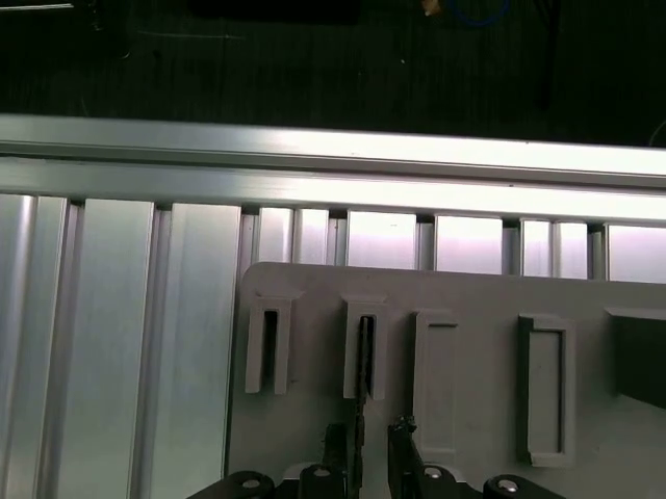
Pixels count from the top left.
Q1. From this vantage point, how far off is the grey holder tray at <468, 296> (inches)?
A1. 7 in

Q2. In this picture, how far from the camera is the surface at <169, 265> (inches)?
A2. 7 in

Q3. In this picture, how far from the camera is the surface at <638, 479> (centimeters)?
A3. 17 cm

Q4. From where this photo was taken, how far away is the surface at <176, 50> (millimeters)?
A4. 1009 mm

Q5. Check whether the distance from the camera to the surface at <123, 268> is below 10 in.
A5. yes

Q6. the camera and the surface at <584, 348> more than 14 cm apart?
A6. yes

